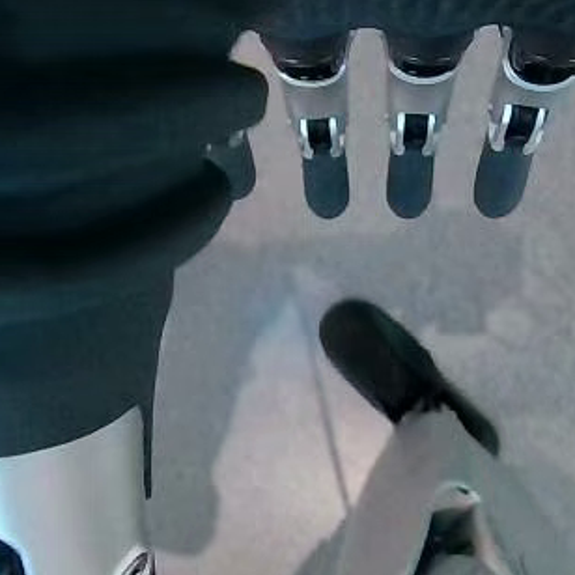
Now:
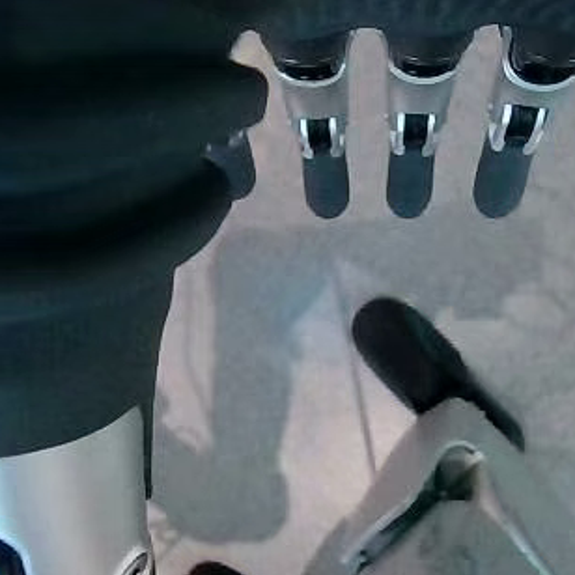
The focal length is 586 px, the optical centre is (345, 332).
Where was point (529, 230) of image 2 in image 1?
[496, 228]
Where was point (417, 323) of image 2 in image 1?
[385, 324]
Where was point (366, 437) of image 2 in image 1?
[332, 441]
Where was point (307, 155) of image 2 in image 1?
on the gripper
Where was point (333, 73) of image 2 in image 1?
on the gripper
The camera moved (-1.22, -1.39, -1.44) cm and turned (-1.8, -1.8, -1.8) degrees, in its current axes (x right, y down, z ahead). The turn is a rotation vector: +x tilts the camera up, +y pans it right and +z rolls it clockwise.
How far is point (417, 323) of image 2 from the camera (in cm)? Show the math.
Same point in image 1: (385, 324)
Lens distortion: small
Without the rotation = (385, 324) rotated by (1.8, 1.8, 1.8) degrees = (404, 307)
Disparity in y = 307 − 323 = -16 px
Pixels from centre = 307 − 332 = -25 px
Depth = (focal length × move down − pixels from centre × move ahead) ÷ disparity = (586 × (-1.39) − (-25) × (-1.44)) ÷ (-16) = (-814.54 − 36) ÷ (-16) = -850.54 ÷ (-16) = 53.2 cm
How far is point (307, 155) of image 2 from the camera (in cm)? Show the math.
Same point in image 1: it moves with the camera, so can't triangulate
Depth by eye ≈ 18.3 cm
